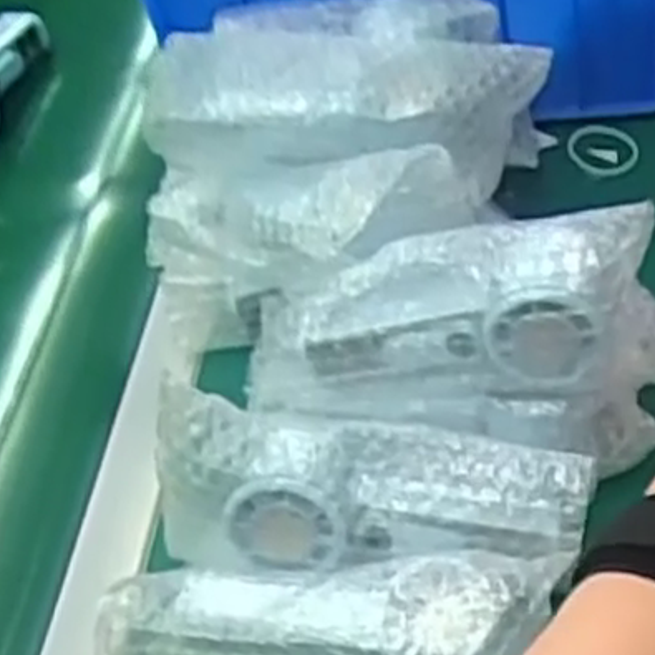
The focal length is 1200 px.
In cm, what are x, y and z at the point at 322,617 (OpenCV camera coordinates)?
(-0.2, 12.2, 50.8)

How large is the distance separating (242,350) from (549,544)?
0.839 ft

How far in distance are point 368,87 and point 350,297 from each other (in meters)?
0.126

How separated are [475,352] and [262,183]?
0.616 feet

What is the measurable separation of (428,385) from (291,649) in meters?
0.142

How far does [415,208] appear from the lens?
23.12 inches

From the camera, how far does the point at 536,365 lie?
1.804 feet

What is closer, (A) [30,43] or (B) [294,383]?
(B) [294,383]

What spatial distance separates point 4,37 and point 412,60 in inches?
16.09

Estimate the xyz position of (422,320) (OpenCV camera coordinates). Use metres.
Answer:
(0.045, -0.003, 0.567)

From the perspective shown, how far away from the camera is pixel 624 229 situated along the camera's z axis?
1.679 ft

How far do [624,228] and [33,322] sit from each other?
1.250 feet

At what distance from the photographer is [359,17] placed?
692mm

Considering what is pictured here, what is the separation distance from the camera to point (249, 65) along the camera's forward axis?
2.242 ft

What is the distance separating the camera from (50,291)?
75.4cm

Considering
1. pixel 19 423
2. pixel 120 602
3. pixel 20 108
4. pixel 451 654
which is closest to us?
pixel 451 654

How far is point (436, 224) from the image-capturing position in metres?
0.593

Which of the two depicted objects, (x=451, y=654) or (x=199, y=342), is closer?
(x=451, y=654)

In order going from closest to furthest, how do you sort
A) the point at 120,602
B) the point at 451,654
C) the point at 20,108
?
the point at 451,654 < the point at 120,602 < the point at 20,108

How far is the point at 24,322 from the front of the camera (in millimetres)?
746

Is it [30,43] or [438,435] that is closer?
[438,435]

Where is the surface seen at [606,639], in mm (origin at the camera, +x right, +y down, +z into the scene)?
(72, 81, 303)

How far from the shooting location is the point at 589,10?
0.740m
